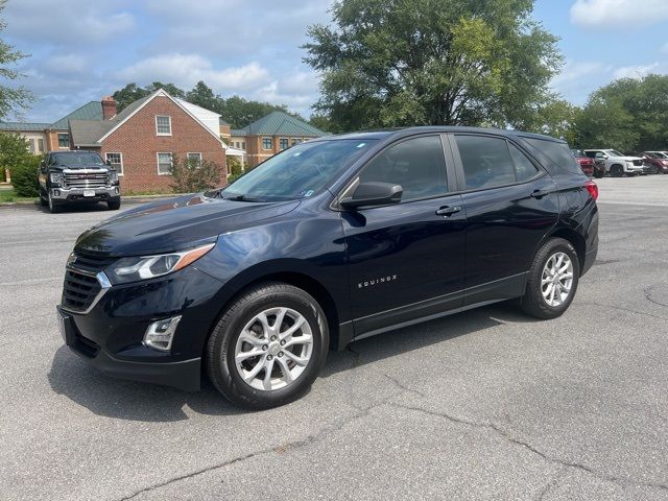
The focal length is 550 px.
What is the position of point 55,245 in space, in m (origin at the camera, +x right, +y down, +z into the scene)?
(-4.99, -0.08, 9.92)

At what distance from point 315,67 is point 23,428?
128 ft

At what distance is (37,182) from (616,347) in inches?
1082

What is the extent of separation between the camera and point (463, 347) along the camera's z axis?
14.8 feet

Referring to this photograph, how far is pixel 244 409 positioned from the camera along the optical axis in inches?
134

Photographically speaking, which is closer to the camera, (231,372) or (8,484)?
(8,484)

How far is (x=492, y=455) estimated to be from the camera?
9.52 ft

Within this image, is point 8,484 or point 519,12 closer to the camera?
point 8,484

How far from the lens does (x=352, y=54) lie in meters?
38.0

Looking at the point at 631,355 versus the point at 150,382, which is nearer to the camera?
the point at 150,382

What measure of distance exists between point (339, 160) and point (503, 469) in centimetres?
235

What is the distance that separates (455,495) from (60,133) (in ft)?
249

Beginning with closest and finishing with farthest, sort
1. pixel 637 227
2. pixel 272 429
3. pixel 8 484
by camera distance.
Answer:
pixel 8 484 → pixel 272 429 → pixel 637 227

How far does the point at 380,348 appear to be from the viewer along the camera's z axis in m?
4.50

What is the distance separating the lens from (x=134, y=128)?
41.4m

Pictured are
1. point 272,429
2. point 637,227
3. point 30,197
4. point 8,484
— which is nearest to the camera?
point 8,484

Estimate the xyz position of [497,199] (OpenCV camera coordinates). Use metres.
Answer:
(1.35, -0.42, 4.59)

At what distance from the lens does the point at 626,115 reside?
5816 centimetres

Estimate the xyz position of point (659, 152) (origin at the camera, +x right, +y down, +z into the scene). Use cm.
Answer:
(2663, -799, 4534)

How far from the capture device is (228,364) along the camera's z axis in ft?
10.7

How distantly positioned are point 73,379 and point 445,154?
3.26 m

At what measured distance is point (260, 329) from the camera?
342 centimetres

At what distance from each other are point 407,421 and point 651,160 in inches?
1898
